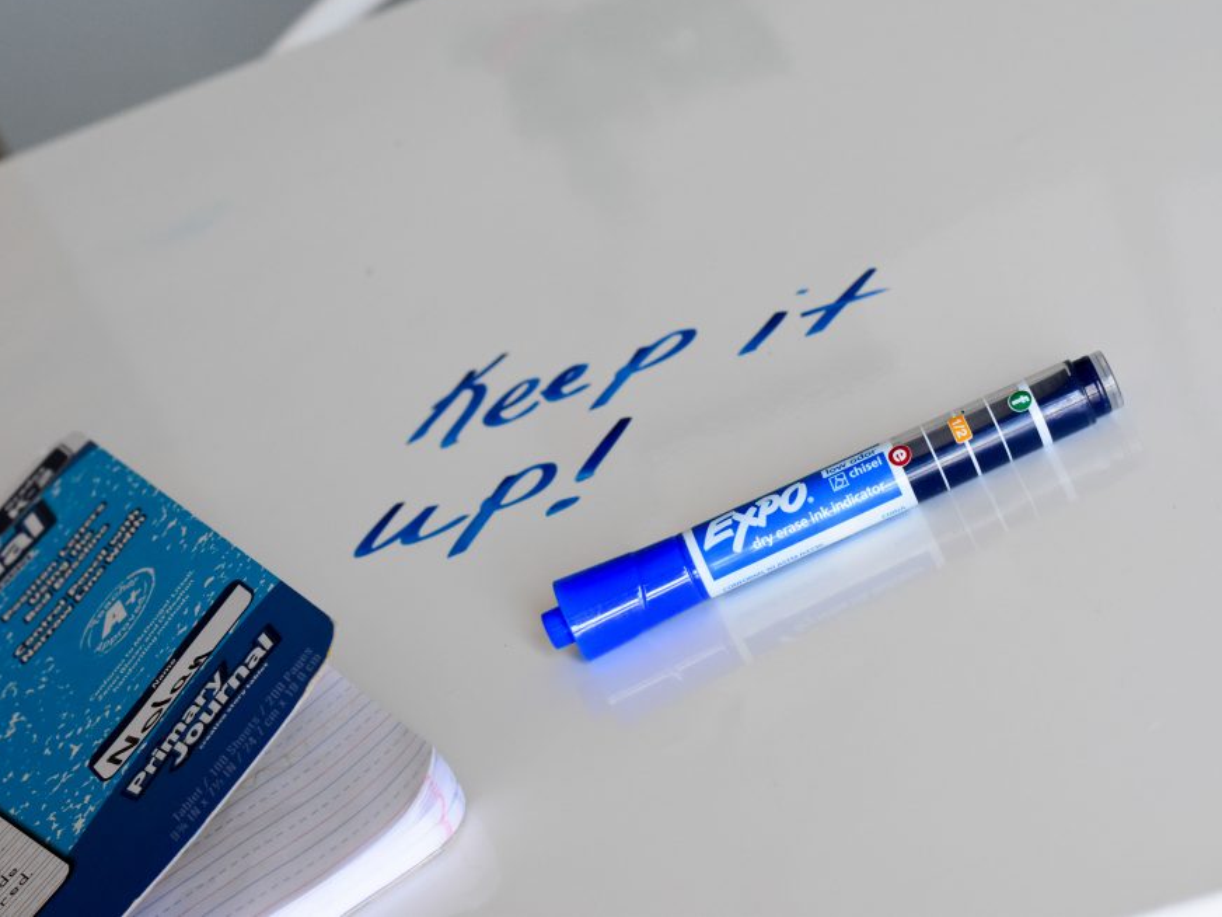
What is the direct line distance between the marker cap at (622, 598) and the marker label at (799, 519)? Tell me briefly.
Just about 1.6 inches.
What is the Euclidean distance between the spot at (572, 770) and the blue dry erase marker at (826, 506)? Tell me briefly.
approx 3.0 inches
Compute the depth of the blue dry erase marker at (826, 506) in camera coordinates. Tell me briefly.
Its depth is about 19.2 inches.
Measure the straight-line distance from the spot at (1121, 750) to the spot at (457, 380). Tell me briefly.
~7.4 inches
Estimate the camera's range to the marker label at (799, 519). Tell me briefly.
The depth is 19.2 inches.
